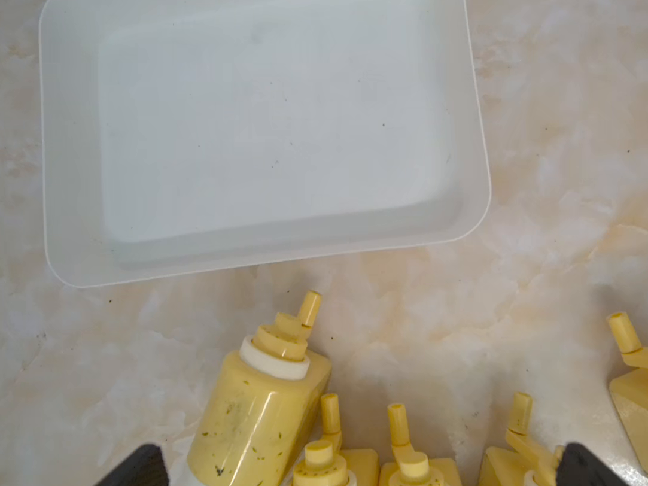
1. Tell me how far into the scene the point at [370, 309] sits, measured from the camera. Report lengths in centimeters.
25.9 cm
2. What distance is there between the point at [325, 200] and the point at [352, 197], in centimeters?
1.8 cm
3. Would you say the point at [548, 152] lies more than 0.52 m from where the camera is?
Nope
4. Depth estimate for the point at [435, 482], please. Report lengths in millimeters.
181 mm
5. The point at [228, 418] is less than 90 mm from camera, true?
Nope
